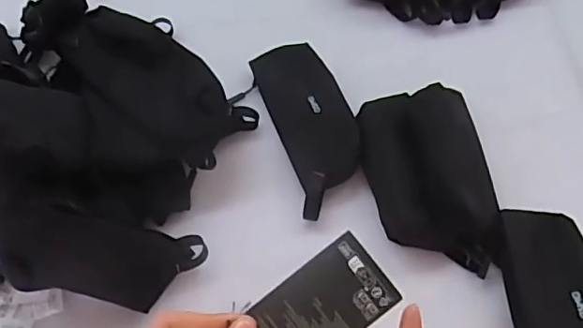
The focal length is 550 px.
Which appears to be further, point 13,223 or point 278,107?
point 278,107

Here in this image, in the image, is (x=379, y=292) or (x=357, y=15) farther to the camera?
(x=357, y=15)

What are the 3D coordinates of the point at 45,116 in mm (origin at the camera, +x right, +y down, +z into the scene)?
(-222, -43, 494)

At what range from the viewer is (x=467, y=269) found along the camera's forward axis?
0.574 metres

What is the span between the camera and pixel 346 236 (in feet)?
1.034

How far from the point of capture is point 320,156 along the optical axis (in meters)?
0.631

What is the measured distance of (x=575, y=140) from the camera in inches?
24.67

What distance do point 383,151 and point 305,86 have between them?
0.132 metres

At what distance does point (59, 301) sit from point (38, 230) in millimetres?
138

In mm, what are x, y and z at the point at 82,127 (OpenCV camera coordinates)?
(-196, -34, 514)

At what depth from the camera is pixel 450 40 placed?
724mm

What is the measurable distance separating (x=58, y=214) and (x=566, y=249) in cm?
48.6

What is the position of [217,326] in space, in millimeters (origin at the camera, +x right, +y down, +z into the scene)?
(-40, 89, 301)

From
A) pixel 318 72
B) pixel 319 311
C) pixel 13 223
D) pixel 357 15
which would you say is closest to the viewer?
pixel 319 311

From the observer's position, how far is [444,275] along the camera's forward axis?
22.95 inches

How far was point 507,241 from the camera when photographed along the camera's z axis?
550mm

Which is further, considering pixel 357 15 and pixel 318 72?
pixel 357 15

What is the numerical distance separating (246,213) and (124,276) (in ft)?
0.497

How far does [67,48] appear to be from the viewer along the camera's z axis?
1.881ft

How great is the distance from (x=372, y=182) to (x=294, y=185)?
0.091 m

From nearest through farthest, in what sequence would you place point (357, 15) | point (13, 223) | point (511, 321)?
point (13, 223)
point (511, 321)
point (357, 15)

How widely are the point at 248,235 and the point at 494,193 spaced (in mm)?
279

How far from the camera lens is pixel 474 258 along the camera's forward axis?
1.871 feet
